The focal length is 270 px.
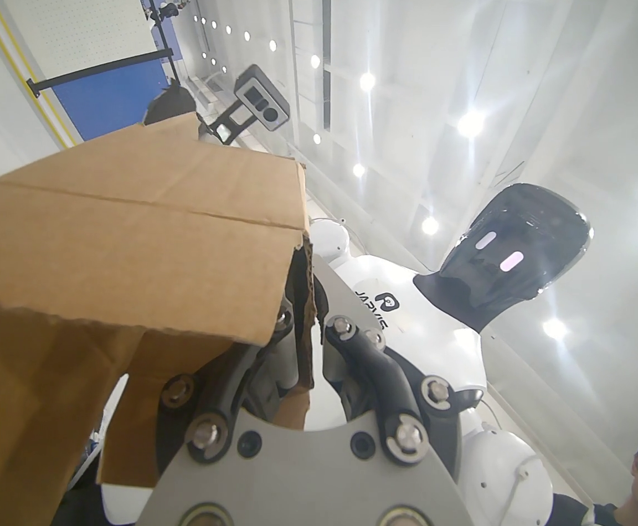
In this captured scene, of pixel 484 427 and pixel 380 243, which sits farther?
pixel 380 243

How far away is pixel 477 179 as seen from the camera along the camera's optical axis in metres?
3.823

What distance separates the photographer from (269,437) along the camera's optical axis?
59mm

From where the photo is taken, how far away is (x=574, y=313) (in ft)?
9.545

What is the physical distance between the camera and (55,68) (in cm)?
176.2

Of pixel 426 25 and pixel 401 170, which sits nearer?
pixel 426 25

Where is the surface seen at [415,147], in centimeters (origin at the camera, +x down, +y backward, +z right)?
(-184.6, -418.6, 153.1)

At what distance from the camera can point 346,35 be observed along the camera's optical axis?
406.4cm

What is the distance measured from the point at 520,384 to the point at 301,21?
22.557 ft

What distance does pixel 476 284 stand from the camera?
1.495ft

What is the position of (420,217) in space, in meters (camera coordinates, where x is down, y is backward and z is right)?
(-0.786, -4.641, 1.760)

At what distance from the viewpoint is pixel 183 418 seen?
2.53 inches

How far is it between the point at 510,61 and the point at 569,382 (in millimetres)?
3901

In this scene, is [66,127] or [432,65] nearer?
[66,127]

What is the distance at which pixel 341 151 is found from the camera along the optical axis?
5366 millimetres

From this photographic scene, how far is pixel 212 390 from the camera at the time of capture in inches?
2.66

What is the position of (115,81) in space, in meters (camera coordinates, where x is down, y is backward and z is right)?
(-1.515, -2.000, -1.697)

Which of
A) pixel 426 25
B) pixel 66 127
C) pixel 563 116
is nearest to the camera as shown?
pixel 66 127

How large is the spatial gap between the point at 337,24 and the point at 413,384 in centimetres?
561.7

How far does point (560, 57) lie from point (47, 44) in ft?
15.122

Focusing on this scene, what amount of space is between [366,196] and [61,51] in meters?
4.747

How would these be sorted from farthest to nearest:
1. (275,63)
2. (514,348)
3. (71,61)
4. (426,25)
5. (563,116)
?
(275,63)
(514,348)
(426,25)
(563,116)
(71,61)

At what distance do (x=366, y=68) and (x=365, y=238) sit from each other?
3.112 metres
